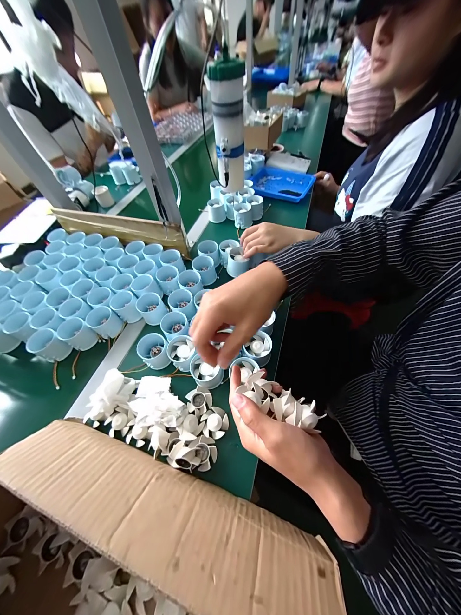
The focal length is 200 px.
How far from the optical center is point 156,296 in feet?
1.46

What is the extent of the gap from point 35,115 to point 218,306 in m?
1.37

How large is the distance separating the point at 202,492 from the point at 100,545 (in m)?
0.11

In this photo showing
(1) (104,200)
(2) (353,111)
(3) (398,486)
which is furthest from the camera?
(2) (353,111)

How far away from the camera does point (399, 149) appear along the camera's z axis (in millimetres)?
412

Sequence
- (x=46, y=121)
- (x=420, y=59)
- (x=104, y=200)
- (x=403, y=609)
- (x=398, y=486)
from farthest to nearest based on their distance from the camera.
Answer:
(x=46, y=121)
(x=104, y=200)
(x=420, y=59)
(x=398, y=486)
(x=403, y=609)

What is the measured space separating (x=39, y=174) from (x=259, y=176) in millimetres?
683

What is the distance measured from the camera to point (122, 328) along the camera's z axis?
1.485ft

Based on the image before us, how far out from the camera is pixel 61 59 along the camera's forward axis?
0.92 meters

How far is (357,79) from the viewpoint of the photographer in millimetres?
1052

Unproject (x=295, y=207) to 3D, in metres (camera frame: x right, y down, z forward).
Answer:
(0.224, -0.349, 0.703)

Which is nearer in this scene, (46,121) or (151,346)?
(151,346)

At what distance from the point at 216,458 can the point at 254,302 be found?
9.87 inches

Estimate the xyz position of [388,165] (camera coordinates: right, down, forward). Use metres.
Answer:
(0.335, -0.301, 0.428)

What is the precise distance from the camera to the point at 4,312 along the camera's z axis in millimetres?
445

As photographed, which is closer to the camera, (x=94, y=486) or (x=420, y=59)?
(x=94, y=486)

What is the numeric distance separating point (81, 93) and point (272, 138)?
758 millimetres

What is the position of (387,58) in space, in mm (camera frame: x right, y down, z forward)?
(319, -506, 410)

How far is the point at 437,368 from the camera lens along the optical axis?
362 mm

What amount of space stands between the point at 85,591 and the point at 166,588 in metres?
0.15

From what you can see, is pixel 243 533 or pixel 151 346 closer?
pixel 243 533

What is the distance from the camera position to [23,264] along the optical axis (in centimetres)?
54.3

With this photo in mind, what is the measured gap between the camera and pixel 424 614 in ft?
0.56
